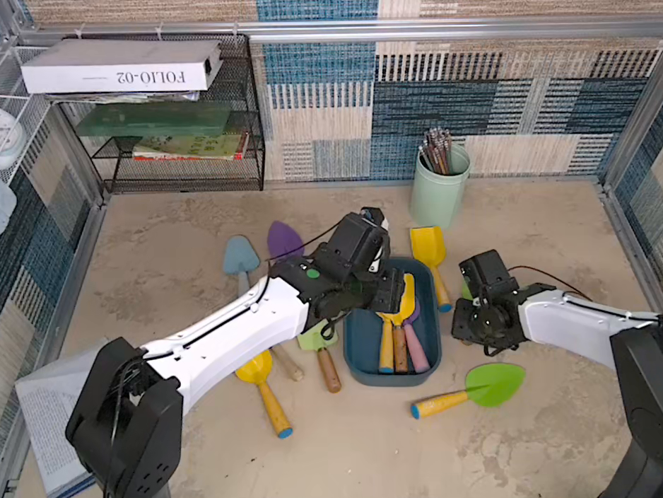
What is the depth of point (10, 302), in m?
0.941
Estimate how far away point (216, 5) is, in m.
0.935
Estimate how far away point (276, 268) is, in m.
0.619
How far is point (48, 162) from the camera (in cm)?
107.7
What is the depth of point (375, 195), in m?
1.214
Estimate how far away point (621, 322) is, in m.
0.557
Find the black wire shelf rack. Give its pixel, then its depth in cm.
(211, 141), 104.3 cm
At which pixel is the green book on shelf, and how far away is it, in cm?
(102, 121), 101.1 cm
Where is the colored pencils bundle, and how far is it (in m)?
(436, 146), 1.054 m
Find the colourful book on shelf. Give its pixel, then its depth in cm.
(215, 146), 102.5 cm
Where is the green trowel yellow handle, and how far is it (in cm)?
(489, 385), 92.4 cm
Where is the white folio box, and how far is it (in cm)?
(116, 71), 80.2 cm
